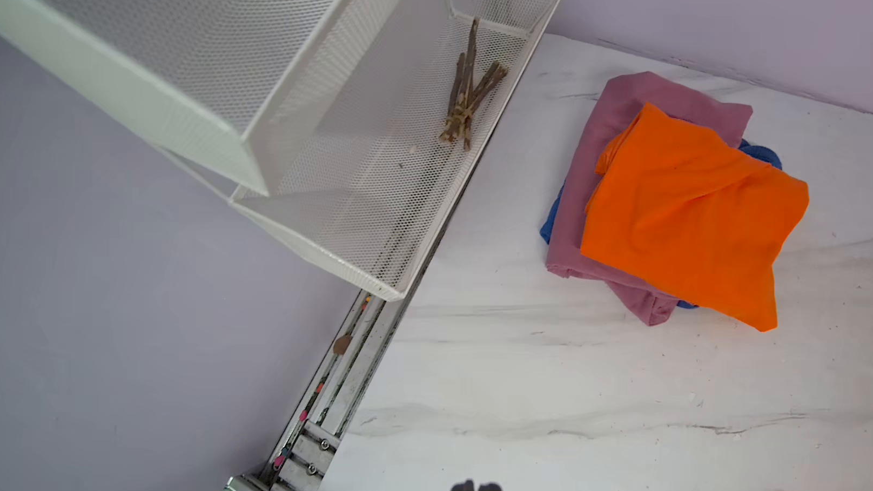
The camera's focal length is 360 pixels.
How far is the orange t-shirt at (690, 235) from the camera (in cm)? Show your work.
Real size ~ 15.6 cm
Edge pixels: (666, 292), (729, 147)
Apparent size = sqrt((729 - 666)**2 + (292 - 147)**2) = 158 px
Distance = focal length * real size / apparent size = 360 * 15.6 / 158 = 35.5 cm
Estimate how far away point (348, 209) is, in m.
0.35
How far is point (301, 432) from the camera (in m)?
0.46
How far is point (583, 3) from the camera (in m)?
0.52
